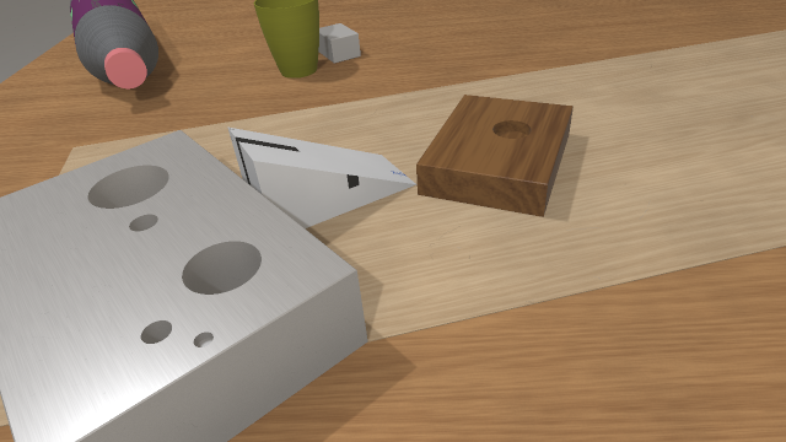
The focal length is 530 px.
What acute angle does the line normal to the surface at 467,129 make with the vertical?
about 0 degrees
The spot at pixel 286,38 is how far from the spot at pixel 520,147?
about 0.241 meters
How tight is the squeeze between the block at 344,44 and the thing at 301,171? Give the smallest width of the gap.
about 0.181 meters
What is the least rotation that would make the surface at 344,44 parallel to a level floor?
about 90 degrees
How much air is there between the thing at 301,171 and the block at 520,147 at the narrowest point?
about 0.004 meters
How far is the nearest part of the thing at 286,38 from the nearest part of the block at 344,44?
about 0.011 meters
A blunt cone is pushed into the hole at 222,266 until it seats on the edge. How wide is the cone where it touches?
about 0.031 meters
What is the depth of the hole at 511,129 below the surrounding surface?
about 0.007 meters
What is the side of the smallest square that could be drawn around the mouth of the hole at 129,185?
about 0.039 meters
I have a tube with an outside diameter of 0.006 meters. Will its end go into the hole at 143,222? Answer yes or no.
yes
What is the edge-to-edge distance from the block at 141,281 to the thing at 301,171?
about 0.007 meters
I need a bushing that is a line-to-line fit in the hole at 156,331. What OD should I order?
about 0.011 meters
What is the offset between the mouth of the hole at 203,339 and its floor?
about 0.003 meters
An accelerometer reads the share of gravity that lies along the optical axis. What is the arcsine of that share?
about 38 degrees
